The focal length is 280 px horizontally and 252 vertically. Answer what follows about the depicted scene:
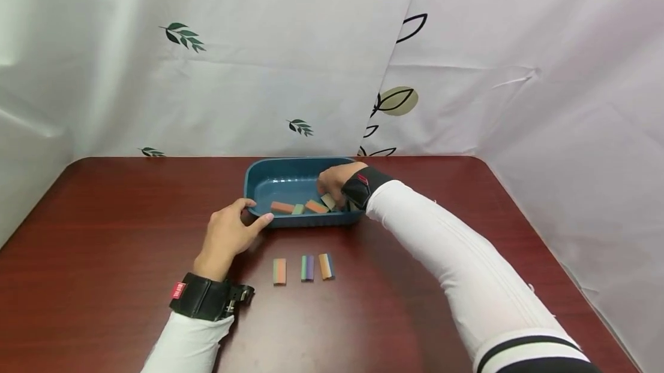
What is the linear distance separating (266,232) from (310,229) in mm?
85

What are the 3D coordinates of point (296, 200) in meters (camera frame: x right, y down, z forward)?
(-0.074, 0.032, 0.575)

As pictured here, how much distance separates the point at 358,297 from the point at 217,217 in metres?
0.270

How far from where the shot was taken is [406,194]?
1.231 feet

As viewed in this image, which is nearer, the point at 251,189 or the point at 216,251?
the point at 216,251

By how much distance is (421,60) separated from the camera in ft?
1.731

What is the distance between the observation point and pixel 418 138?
0.666 m

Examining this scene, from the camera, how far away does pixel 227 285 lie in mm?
371

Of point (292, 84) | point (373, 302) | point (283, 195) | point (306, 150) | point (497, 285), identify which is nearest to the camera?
point (497, 285)

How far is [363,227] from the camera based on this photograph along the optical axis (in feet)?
1.870

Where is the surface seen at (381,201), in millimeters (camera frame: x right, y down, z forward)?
(67, 22, 386)

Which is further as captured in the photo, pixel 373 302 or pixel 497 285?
pixel 373 302

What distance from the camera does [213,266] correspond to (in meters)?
0.371

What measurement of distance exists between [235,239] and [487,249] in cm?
31.5

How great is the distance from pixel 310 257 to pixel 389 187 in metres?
0.207

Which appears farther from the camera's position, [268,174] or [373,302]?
[268,174]

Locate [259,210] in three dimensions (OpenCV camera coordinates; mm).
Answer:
(-143, 53, 540)

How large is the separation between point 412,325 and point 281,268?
23.1 cm

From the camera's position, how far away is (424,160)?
0.726 metres

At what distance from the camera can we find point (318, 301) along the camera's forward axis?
17.82 inches

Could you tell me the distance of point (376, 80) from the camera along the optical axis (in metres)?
0.535

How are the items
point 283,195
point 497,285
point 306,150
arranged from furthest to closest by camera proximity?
point 306,150, point 283,195, point 497,285

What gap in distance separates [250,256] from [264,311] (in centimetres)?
10.4
